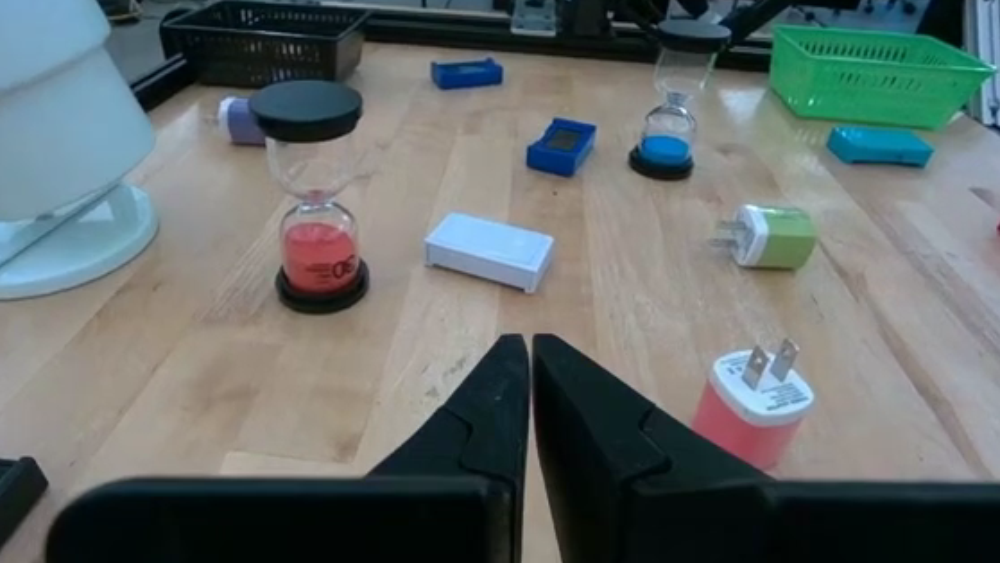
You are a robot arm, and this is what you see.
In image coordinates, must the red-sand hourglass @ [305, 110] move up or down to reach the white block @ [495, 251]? down
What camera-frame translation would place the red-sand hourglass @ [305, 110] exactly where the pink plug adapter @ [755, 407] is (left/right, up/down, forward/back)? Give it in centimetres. right 16.1, down 10.8, back 3.5
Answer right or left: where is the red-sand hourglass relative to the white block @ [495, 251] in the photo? left
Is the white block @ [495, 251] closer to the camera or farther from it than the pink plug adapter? farther
